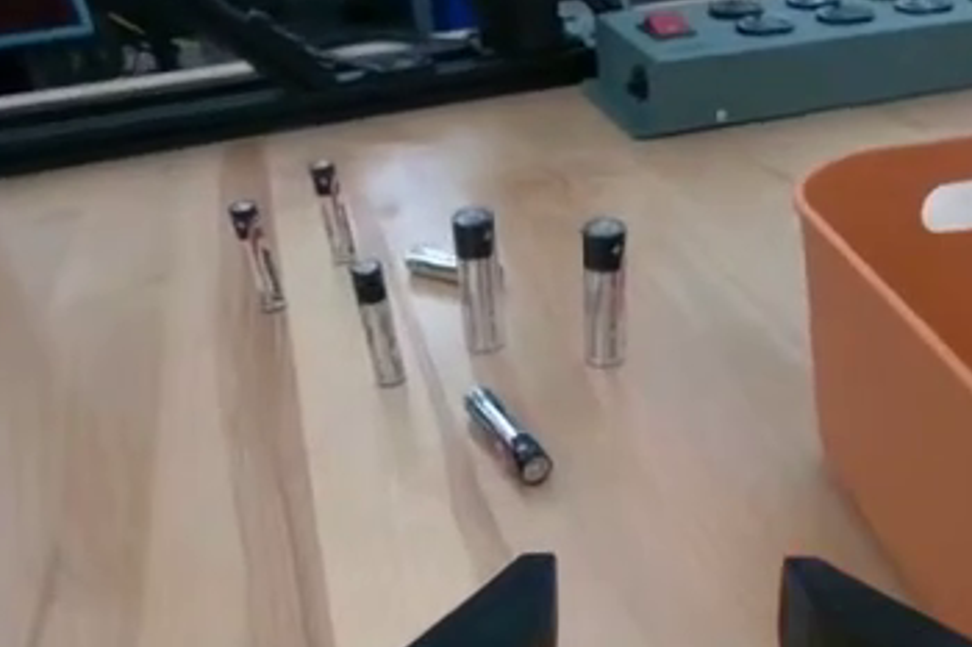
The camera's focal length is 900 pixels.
**Question:** If I flick the grey power strip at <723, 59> sideways toward whichever left-or-right border of the image is farthest, does it go left or right? Answer in JSON.
**Answer:** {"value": "left"}

**Question:** Which way would you flick the grey power strip, right or left from the camera's view, to widen its gap to the silver-and-black battery at <517, 451>? Answer in JSON.
**Answer:** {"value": "right"}

**Question:** Reading the image line by line, starting at the top like a page of text, which of the silver-and-black battery at <517, 451> or the grey power strip comes later? Answer in JSON.
**Answer:** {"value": "the silver-and-black battery"}

